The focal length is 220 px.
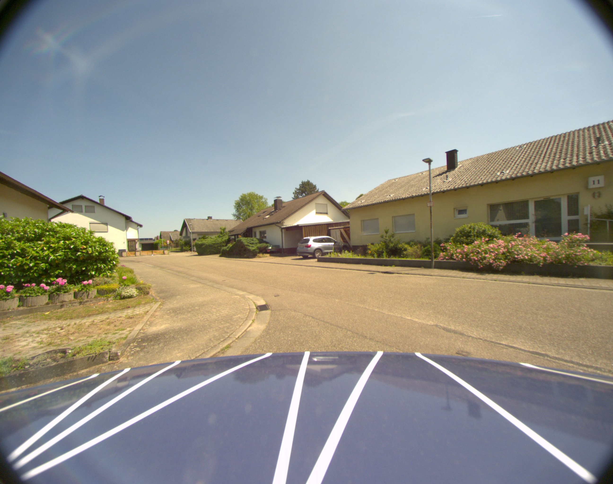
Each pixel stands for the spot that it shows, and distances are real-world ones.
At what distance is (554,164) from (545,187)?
1.00 m

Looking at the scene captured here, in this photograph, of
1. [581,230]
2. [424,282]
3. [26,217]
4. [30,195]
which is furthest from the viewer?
[26,217]

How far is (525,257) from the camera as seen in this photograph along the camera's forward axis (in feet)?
24.3

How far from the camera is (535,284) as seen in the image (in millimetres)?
6424

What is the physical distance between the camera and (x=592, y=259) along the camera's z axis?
22.6 feet

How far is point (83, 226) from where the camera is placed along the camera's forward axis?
3218 centimetres

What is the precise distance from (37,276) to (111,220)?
126ft

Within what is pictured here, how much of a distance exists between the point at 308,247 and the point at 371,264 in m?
5.56

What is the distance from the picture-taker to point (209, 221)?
48.5 m

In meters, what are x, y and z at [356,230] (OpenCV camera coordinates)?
(4.08, -1.14, 18.15)

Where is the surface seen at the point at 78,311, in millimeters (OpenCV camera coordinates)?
(-5574, 1632, 5233)

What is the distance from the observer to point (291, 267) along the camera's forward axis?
13784 millimetres

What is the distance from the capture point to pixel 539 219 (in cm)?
1008

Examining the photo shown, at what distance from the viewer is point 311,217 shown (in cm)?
2427

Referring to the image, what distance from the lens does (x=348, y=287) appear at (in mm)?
7024

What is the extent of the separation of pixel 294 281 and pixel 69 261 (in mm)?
6408

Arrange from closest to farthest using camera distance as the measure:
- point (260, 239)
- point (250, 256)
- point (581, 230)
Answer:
point (581, 230)
point (250, 256)
point (260, 239)

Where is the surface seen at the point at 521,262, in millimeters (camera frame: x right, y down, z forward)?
(7328, 634, 7388)

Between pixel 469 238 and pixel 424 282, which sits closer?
pixel 424 282

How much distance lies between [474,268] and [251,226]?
2370 centimetres

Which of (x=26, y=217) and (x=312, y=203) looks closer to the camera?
(x=26, y=217)

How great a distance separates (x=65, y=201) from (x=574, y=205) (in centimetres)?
5077

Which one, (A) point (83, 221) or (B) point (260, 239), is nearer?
(B) point (260, 239)
